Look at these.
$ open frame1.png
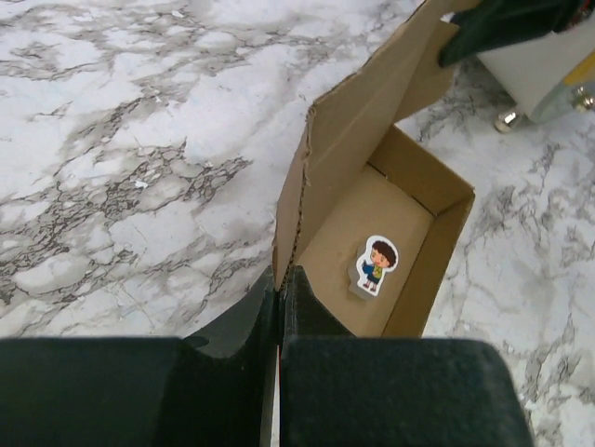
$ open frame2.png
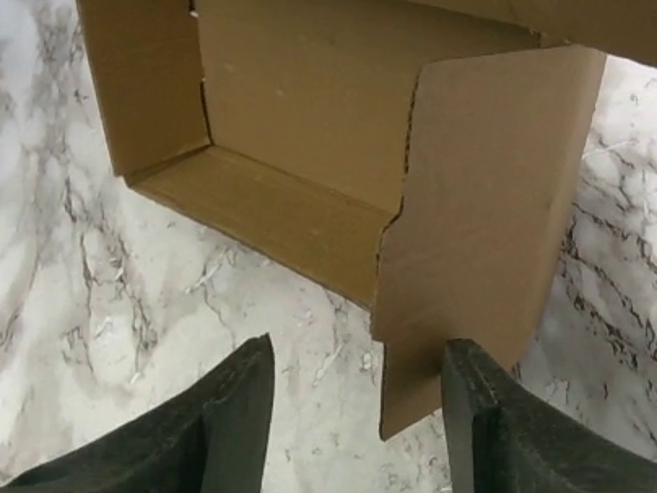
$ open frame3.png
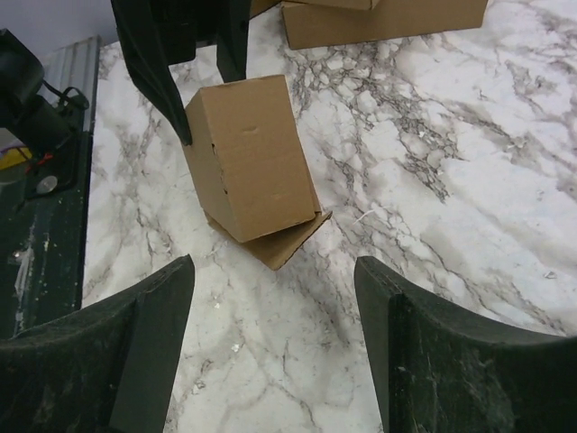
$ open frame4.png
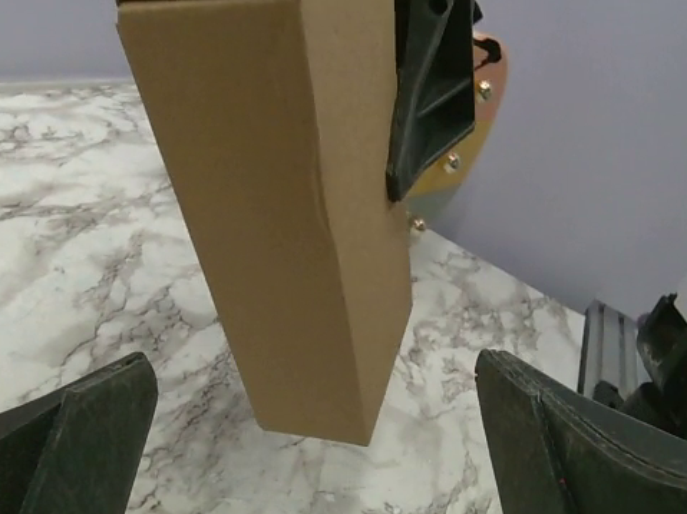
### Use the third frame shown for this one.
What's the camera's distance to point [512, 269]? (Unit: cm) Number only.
29.1

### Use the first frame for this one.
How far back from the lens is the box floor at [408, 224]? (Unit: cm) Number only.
33.1

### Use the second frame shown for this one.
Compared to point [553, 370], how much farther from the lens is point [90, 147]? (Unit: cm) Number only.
15.9

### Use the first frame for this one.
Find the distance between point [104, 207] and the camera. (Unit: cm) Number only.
25.7

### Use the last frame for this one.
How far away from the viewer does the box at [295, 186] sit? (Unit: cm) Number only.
16.4

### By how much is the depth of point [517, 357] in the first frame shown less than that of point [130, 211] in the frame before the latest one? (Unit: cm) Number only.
10.3

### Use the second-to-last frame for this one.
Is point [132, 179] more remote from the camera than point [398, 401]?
Yes

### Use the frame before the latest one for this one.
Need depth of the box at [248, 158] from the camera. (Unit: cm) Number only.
20.9

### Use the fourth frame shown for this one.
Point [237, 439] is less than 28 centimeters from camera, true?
No

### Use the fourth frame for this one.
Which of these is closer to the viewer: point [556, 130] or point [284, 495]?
point [284, 495]

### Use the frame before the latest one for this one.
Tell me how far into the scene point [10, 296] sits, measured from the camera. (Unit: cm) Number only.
38.5

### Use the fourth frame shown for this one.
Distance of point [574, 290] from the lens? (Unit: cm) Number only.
78.4

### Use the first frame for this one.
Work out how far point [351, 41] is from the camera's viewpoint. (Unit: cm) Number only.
44.1

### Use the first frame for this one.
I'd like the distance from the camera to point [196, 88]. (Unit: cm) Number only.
33.1

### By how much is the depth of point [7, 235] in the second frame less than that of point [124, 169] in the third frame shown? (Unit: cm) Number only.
9.1

